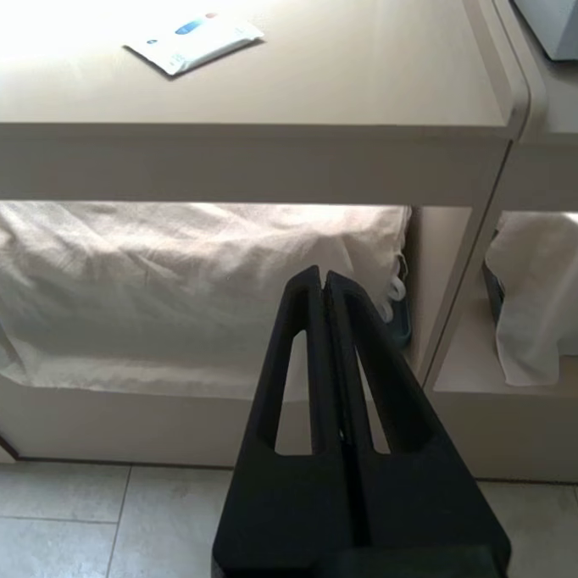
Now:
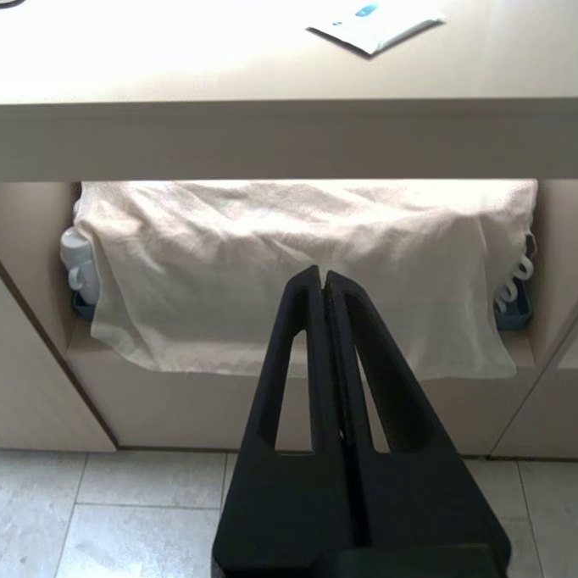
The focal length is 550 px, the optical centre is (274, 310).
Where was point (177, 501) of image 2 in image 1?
[75, 514]
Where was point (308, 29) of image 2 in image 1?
[123, 47]
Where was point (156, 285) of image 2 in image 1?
[27, 299]
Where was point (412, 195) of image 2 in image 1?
[280, 213]
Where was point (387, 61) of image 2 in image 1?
[191, 83]
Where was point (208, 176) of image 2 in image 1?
[18, 197]
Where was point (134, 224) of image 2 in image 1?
[2, 237]
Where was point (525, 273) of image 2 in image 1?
[398, 293]
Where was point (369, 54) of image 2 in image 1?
[171, 75]
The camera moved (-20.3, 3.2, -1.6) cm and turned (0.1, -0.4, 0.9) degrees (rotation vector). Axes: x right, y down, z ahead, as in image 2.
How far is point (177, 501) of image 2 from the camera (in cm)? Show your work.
In image 1: (75, 514)
Lens distortion: small
With the camera's turn undone = (75, 514) rotated by (-0.1, 0.4, -0.9) degrees = (82, 518)
Shift in x = 82 - 177 = -95 px
Pixels from centre = 82 - 274 = -192 px
Depth = (focal length * move right - pixels from centre * move ahead) / shift = (550 * (-20.3) - (-192) * (-1.6)) / (-95) = (-11165 - 307.2) / (-95) = -11472.2 / (-95) = 120.8 cm
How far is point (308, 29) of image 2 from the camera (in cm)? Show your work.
In image 1: (123, 47)
Lens distortion: small
With the camera's turn undone = (123, 47) rotated by (-0.1, 0.4, -0.9) degrees = (123, 51)
Shift in x = 123 - 308 = -185 px
Pixels from centre = 123 - 274 = -151 px
Depth = (focal length * move right - pixels from centre * move ahead) / shift = (550 * (-20.3) - (-151) * (-1.6)) / (-185) = (-11165 - 241.6) / (-185) = -11406.6 / (-185) = 61.7 cm
